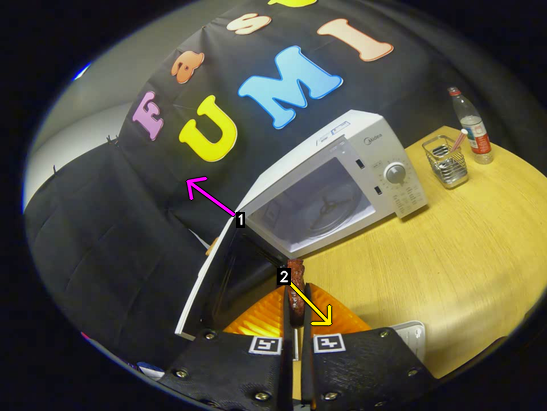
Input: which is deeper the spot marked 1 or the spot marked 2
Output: Comparing the spot marked 2 and the spot marked 1, the more distant object is the spot marked 1.
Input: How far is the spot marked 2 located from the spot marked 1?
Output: The segment joining the spot marked 2 and the spot marked 1 has a length of 102.2 centimeters.
